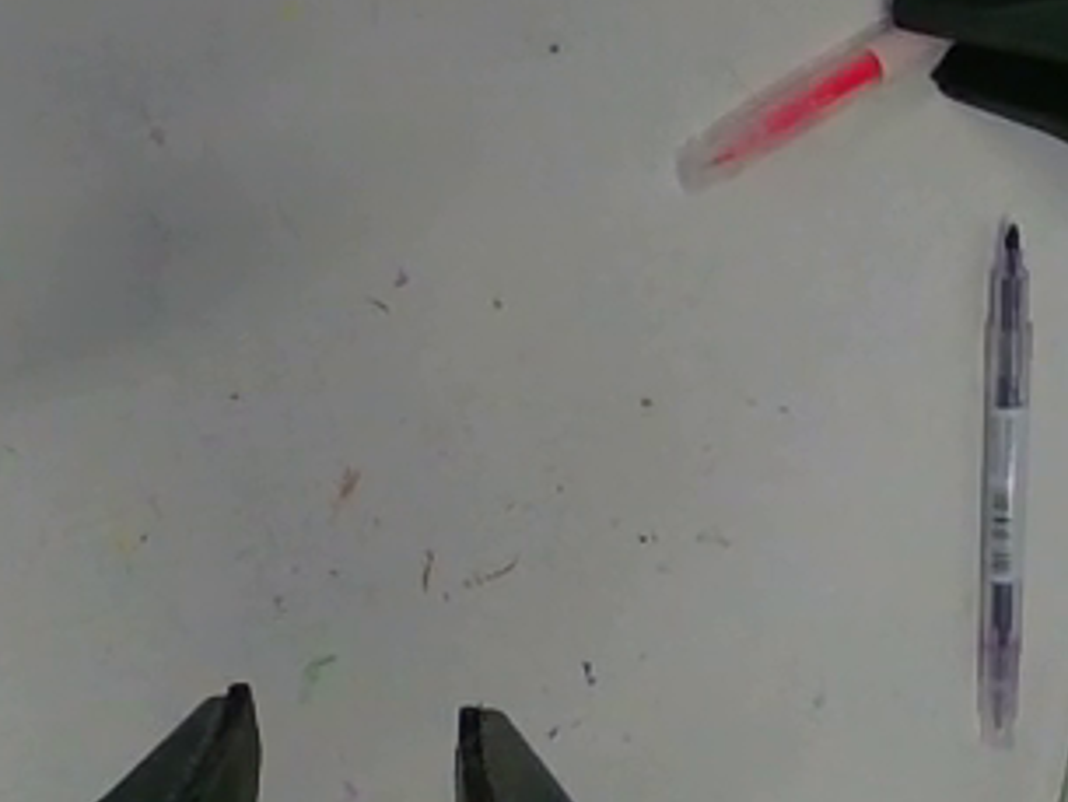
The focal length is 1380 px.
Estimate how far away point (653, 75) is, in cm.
28.4
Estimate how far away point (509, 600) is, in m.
0.303
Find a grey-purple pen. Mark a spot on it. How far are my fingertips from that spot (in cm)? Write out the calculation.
Where the fingertips would meet: at (357, 732), depth ≈ 14.9 cm
Grey-purple pen: at (1013, 281), depth ≈ 34.3 cm
Ahead = object depth − fingertip depth = 34.3 − 14.9 = 19.4 cm
Right of the fingertips ≈ 15.7 cm
Down from the fingertips ≈ -9.0 cm
Straight-line distance = √(ahead² + right² + down²) = √(19.4² + 15.7² + (-9.0)²) = 26.5 cm
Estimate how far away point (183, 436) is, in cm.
25.9
